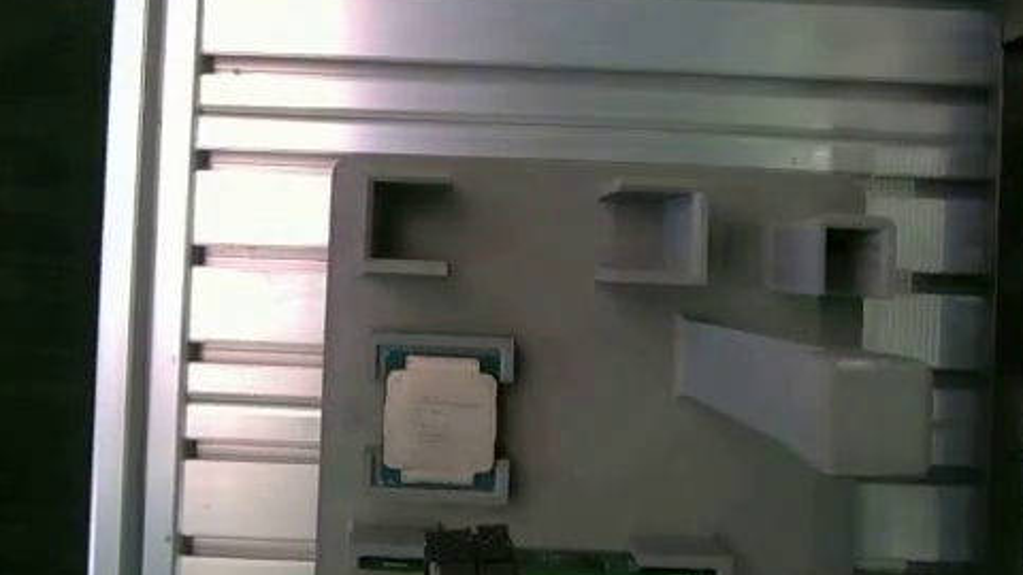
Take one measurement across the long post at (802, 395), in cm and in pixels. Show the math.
Actual size ≈ 2.8 cm
Edge pixels: (792, 452), (811, 345)
Size in the image = √((811 − 792)² + (452 − 345)²) = 109 px
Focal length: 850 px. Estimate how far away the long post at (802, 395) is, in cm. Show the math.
Depth = focal length × actual size ÷ size in the image = 850 × 2.8 ÷ 109 = 21.8 cm
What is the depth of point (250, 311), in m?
0.35
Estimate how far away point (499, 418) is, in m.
0.34
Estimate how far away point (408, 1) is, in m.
0.35
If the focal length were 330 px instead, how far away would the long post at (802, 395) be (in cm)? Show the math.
Depth = focal length × actual size ÷ size in the image = 330 × 2.8 ÷ 109 = 8.5 cm
